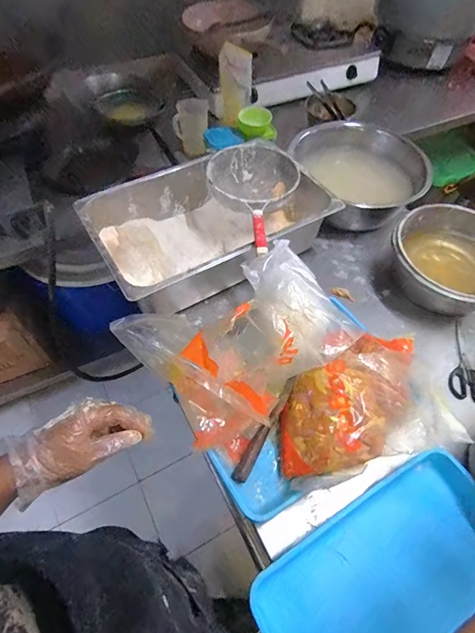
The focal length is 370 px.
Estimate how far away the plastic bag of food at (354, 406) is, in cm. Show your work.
Edge pixels: (363, 334), (362, 464)
Physical size ≈ 23.1 cm
Apparent size = √((363 - 362)² + (464 - 334)²) = 130 px
Depth = focal length · physical size / apparent size = 370 · 23.1 / 130 = 65.7 cm
